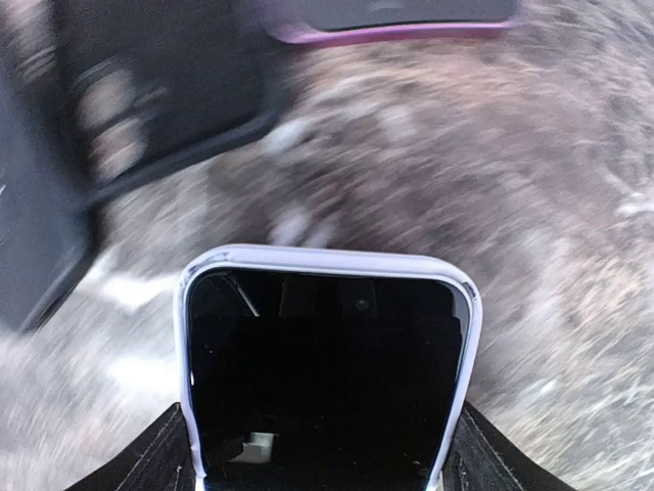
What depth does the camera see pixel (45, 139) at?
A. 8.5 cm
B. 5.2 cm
A

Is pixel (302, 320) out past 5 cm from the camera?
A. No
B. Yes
B

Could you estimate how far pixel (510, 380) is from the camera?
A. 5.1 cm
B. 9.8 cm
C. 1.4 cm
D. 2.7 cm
B

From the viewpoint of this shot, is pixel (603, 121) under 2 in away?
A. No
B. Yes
A

